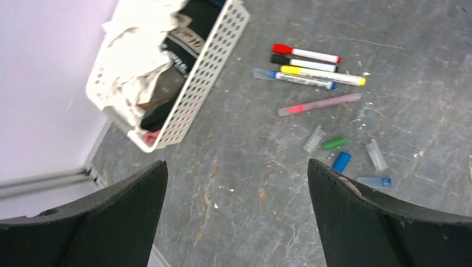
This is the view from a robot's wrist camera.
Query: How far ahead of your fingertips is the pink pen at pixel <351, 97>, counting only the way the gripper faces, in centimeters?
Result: 17.4 centimeters.
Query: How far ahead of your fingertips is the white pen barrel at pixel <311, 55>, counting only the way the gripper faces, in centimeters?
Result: 24.1 centimeters.
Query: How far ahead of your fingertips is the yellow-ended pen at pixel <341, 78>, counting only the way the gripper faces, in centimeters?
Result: 20.0 centimeters.
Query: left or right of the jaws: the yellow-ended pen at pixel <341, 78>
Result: Right.
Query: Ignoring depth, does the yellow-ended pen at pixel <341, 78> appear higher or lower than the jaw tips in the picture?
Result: Higher.
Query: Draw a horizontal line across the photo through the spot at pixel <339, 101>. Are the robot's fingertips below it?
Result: Yes.
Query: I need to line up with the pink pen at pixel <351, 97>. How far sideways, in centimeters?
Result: 16.1 centimeters right.
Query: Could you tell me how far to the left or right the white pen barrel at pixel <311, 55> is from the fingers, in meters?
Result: 0.112 meters right.
